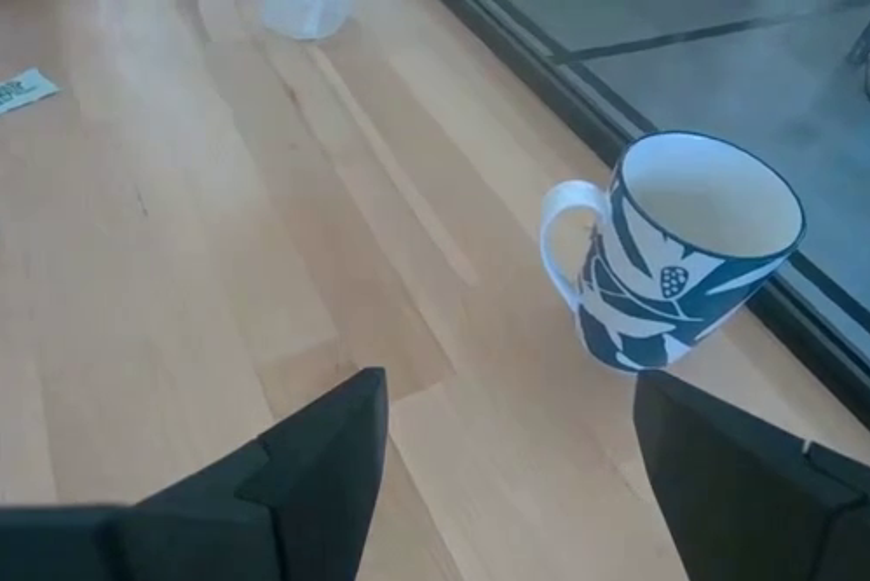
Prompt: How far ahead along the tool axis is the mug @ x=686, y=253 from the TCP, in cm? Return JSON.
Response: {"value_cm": 13.2}

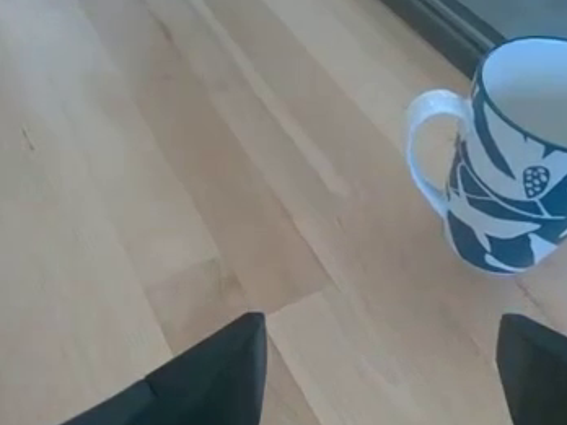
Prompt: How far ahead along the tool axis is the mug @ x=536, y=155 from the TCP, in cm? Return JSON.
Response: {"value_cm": 13.5}

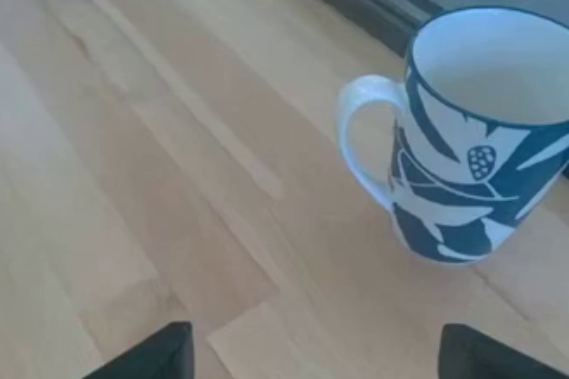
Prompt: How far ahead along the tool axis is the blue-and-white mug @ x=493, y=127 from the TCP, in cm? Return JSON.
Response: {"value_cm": 13.0}

